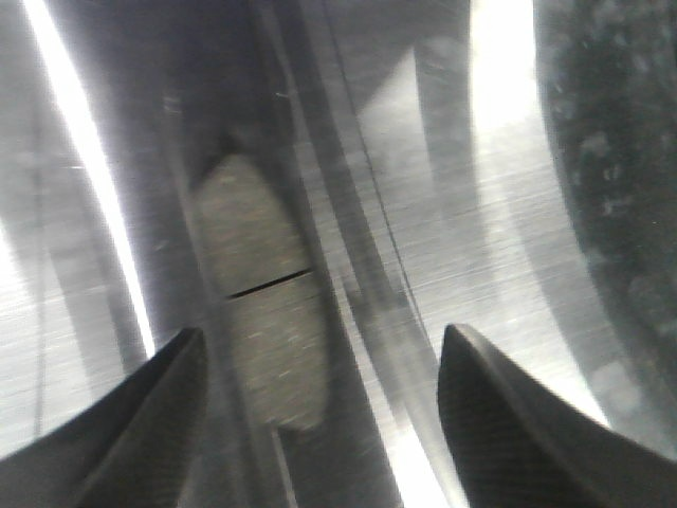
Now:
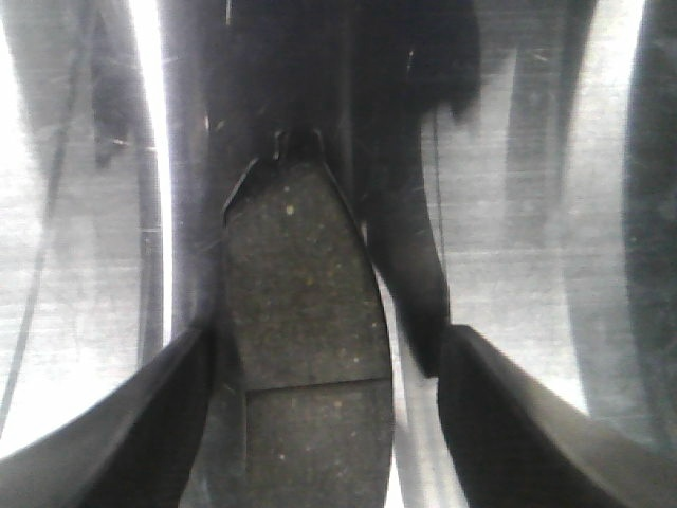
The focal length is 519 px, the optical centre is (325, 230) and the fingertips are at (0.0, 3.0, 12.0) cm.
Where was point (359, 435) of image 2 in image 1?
[297, 309]
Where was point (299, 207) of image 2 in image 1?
[231, 177]
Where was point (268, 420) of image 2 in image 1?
[241, 314]
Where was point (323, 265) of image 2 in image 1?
[252, 207]
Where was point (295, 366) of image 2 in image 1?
[251, 275]
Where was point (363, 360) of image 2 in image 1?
[290, 261]
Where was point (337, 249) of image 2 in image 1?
[259, 195]
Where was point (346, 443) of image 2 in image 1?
[291, 317]
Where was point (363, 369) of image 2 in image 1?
[291, 267]
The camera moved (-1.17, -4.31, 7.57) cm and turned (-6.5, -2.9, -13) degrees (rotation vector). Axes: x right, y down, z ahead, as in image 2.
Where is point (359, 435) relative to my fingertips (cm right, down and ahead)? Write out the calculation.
Same point in image 1: (297, 309)
Lens distortion: small
Corrected for the turn = (297, 309) rotated by (6.5, 2.9, 13) degrees = (313, 245)
Parallax in y = 245 - 435 = -190 px
Pixels from centre = 245 - 230 = 15 px
Depth = (focal length · move down - pixels from centre · move ahead) / parallax = (519 · (-4.31) - 15 · 7.57) / (-190) = (-2236.89 - 113.55) / (-190) = -2350.44 / (-190) = 12.4 cm
Right of the camera = (x - centre x) · depth / focal length = (359 - 325) · 12.4 / 519 = 0.8 cm
Down from the camera = (y - centre y) · depth / focal length = (435 - 230) · 12.4 / 519 = 4.9 cm
Offset = (right, down, depth) - fingertips = (0.8, 4.9, 12.4) - (0.0, 3.0, 12.0) = (0.8, 1.9, 0.4) cm
Between the fingers? no
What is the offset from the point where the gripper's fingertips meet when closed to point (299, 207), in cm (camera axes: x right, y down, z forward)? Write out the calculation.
Same point in image 1: (231, 177)
Lens distortion: small
Corrected for the turn = (231, 177) rotated by (6.5, 2.9, 13) degrees = (277, 100)
Parallax in y = 100 - 207 = -107 px
Pixels from centre = 100 - 230 = -130 px
Depth = (focal length · move down - pixels from centre · move ahead) / parallax = (519 · (-4.31) - (-130) · 7.57) / (-107) = (-2236.89 - (-984.1)) / (-107) = -1252.79 / (-107) = 11.7 cm
Right of the camera = (x - centre x) · depth / focal length = (299 - 325) · 11.7 / 519 = -0.6 cm
Down from the camera = (y - centre y) · depth / focal length = (207 - 230) · 11.7 / 519 = -0.5 cm
Offset = (right, down, depth) - fingertips = (-0.6, -0.5, 11.7) - (0.0, 3.0, 12.0) = (-0.6, -3.5, -0.3) cm
Between the fingers? no
